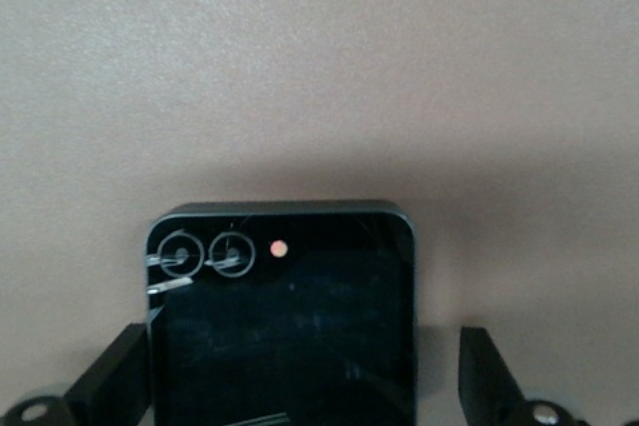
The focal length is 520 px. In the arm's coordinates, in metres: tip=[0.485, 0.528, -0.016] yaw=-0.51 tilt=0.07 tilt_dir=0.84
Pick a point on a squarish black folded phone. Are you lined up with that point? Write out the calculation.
Squarish black folded phone: at (283, 290)
Where the gripper would land: (312, 339)
Gap right in the picture ~ -0.005 m
Gap up in the picture ~ 0.026 m
Picture right, in the arm's axes = (cos(yaw), sin(yaw)) = (cos(-0.51), sin(-0.51)) = (0.873, -0.488)
Picture up, in the arm's axes = (-sin(yaw), cos(yaw)) = (0.488, 0.873)
Move = gap right * picture right + gap up * picture up = -0.005 * (0.873, -0.488) + 0.026 * (0.488, 0.873) = (0.008, 0.025) m
New position = tip + move = (0.485, 0.528) + (0.008, 0.025) = (0.493, 0.553) m
Length of the move = sqrt(0.008**2 + 0.025**2) = 0.026 m
Lined up (within 0.02 m)? 0.026 >= 0.02, so no
